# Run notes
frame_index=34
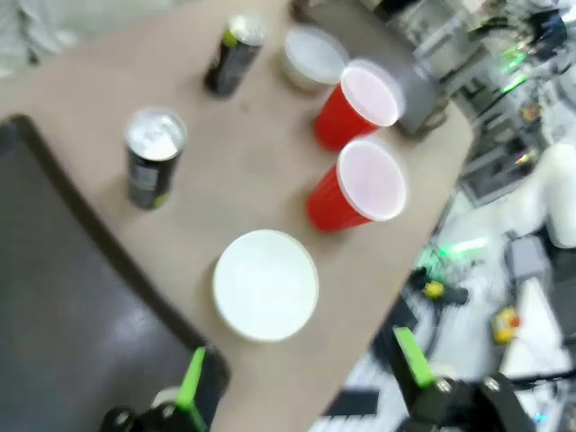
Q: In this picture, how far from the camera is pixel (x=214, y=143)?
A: Its depth is about 0.421 meters.
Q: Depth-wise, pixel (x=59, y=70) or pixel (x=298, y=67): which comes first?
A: Pixel (x=59, y=70).
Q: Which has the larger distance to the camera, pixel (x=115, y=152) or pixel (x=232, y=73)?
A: pixel (x=232, y=73)
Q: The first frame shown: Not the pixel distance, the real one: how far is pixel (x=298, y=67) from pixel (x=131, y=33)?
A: Roughly 0.268 meters in a straight line.
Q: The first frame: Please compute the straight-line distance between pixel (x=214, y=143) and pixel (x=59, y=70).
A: About 0.236 meters, straight-line.
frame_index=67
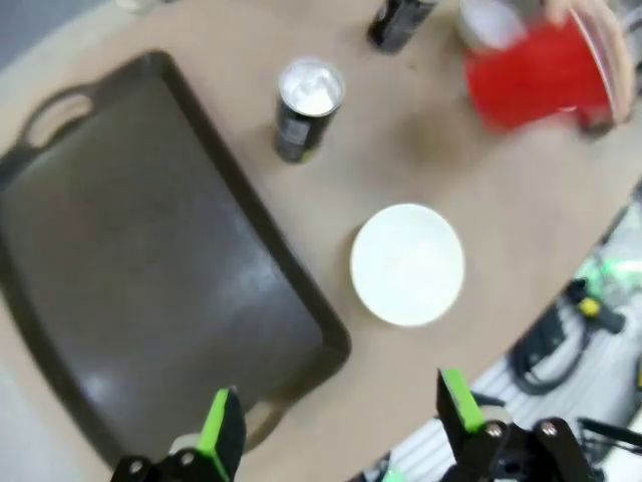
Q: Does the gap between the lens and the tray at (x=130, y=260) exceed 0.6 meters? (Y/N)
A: N
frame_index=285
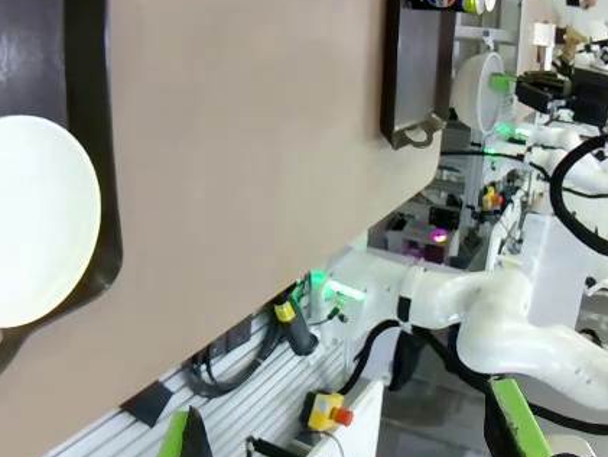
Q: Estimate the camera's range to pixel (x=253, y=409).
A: Somewhere near 1.148 meters.
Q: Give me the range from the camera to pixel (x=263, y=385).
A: It's roughly 1.170 meters from the lens.
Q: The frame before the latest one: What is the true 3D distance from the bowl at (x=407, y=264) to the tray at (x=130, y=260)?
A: Straight line: 0.276 meters.
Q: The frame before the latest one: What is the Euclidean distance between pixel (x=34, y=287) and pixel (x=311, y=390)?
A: The distance is about 0.295 meters.
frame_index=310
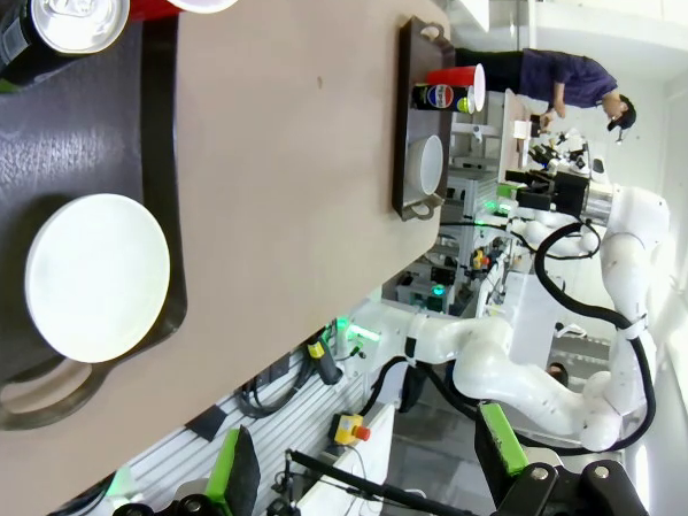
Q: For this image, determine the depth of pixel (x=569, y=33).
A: Maybe 4.377 meters.
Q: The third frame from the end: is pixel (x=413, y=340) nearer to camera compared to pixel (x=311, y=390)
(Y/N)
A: N
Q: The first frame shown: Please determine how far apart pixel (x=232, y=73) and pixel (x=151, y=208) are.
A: Approximately 0.201 meters.
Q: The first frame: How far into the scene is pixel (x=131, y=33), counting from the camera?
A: That's 0.388 meters.
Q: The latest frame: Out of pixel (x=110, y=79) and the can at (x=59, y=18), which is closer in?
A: the can at (x=59, y=18)
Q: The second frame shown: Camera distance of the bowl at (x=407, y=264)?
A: Roughly 0.371 meters.
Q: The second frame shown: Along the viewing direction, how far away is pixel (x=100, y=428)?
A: Estimated at 0.295 meters.
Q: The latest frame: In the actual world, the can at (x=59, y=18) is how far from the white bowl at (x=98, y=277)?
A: About 0.180 meters, straight-line.
